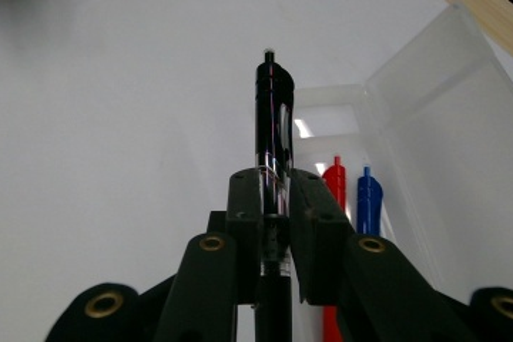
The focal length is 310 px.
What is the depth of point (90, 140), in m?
0.231
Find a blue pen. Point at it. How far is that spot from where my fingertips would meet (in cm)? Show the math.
Where the fingertips would meet: pixel (266, 188), depth ~ 11.2 cm
Blue pen: pixel (369, 187), depth ~ 20.0 cm
Forward = object depth - fingertip depth = 20.0 - 11.2 = 8.8 cm
Right of the fingertips ~ 7.4 cm
Down from the fingertips ~ 0.4 cm
Distance = sqrt(forward**2 + right**2 + down**2) = sqrt(8.8**2 + 7.4**2 + 0.4**2) = 11.5 cm
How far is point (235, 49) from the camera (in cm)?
27.1
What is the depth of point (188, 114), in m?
0.240
